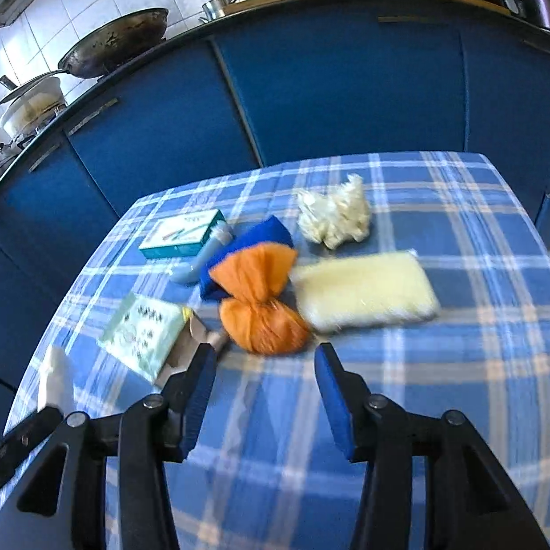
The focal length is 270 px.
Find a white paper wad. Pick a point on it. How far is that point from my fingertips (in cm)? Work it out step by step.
Where the fingertips would meet: pixel (265, 355), depth ≈ 12.9 cm
White paper wad: pixel (334, 217), depth ≈ 18.6 cm
Ahead = object depth − fingertip depth = 18.6 − 12.9 = 5.7 cm
Right of the fingertips ≈ 4.9 cm
Down from the fingertips ≈ -8.1 cm
Straight-line distance = √(ahead² + right² + down²) = √(5.7² + 4.9² + (-8.1)²) = 11.1 cm
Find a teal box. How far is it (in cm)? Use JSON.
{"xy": [183, 237], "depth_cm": 26.1}
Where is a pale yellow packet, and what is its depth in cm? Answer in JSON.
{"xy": [365, 292], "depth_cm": 15.6}
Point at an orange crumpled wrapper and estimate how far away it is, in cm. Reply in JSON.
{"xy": [258, 301], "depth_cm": 16.1}
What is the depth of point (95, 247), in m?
0.684
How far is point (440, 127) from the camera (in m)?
0.410
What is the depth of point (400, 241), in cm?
19.6
